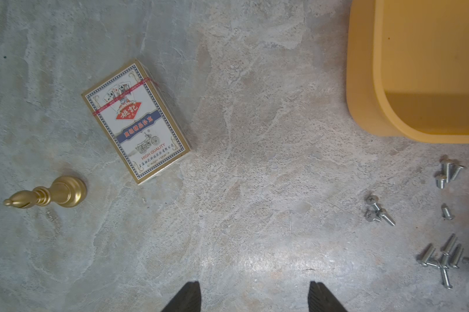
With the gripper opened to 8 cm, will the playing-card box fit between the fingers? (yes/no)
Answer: Yes.
